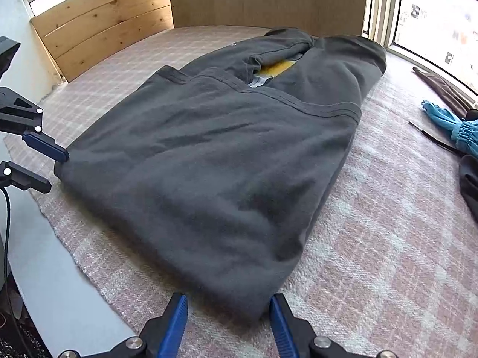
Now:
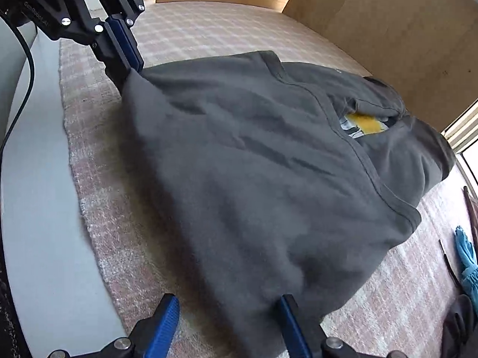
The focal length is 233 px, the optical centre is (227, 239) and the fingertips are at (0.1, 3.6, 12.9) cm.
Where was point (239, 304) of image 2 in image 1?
[204, 264]
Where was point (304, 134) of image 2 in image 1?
[210, 109]
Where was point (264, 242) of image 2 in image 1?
[205, 206]
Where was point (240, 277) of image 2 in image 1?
[197, 243]
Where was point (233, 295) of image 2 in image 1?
[197, 260]
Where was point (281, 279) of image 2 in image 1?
[236, 225]
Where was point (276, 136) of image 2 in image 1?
[186, 125]
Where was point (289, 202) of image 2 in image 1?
[217, 165]
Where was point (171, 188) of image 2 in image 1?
[120, 211]
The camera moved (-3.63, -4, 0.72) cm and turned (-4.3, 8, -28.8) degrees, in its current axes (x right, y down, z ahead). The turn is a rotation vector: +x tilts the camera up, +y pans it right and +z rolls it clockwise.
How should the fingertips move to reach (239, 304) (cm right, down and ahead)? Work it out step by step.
In image 1: (204, 264)
Lens distortion: small
With the camera's turn undone = (204, 264) rotated by (4.3, -8, 28.8) degrees = (167, 225)
Disparity in y = 225 - 304 = -79 px
Pixels from centre = 225 - 239 = -14 px
Depth = (focal length * move down - pixels from centre * move ahead) / disparity = (233 * (-4) - (-14) * 0.72) / (-79) = (-932 - (-10.08)) / (-79) = -921.92 / (-79) = 11.7 cm
Right of the camera = (x - centre x) * depth / focal length = (239 - 227) * 11.7 / 233 = 0.6 cm
Down from the camera = (y - centre y) * depth / focal length = (304 - 239) * 11.7 / 233 = 3.3 cm
Offset = (right, down, depth) - fingertips = (0.6, 3.3, 11.7) - (0.1, 3.6, 12.9) = (0.5, -0.3, -1.2) cm
Between the fingers? yes
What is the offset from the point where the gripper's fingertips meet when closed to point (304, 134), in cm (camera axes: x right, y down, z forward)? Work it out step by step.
In image 1: (210, 109)
Lens distortion: noticeable, but triangulation still works here
With the camera's turn undone = (210, 109) rotated by (4.3, -8, 28.8) degrees = (250, 86)
Disparity in x = 250 - 304 = -54 px
Pixels from centre = 250 - 227 = 23 px
Depth = (focal length * move right - pixels from centre * move ahead) / disparity = (233 * (-3.63) - 23 * 0.72) / (-54) = (-845.79 - 16.56) / (-54) = -862.35 / (-54) = 16.0 cm
Right of the camera ~ 6.0 cm
Down from the camera ~ -8.2 cm
Offset = (right, down, depth) - fingertips = (6.0, -8.2, 16.0) - (0.1, 3.6, 12.9) = (5.9, -11.8, 3.1) cm
Between the fingers? no
